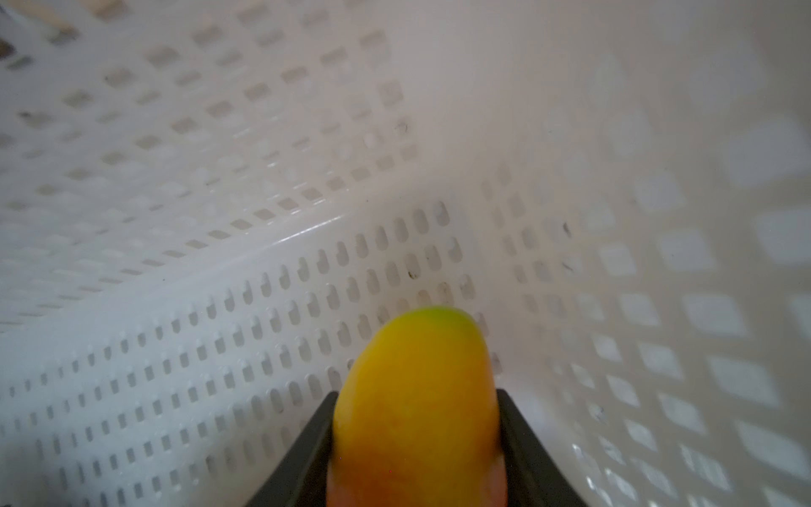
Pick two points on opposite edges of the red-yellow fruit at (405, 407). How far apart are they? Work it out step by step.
Actual span ≈ 4.4 cm
Opposite edges: (336, 407), (497, 407)
Span in the image = 497 − 336 = 161 px
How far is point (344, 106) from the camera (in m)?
0.083
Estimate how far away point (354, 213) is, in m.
0.127
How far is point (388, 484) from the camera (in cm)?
6.5
